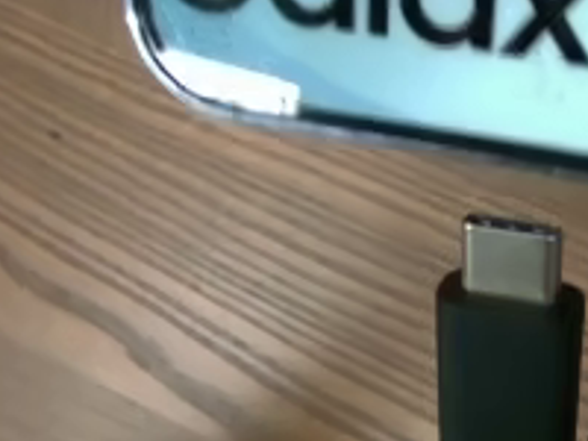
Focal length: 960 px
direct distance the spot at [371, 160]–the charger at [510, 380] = 28.7 centimeters.
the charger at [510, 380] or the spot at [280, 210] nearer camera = The charger at [510, 380].
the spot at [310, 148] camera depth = 37.9 centimeters.
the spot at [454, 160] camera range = 34.6 centimeters.
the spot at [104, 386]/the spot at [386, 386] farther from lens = The spot at [104, 386].
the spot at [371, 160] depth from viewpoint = 36.6 centimeters.
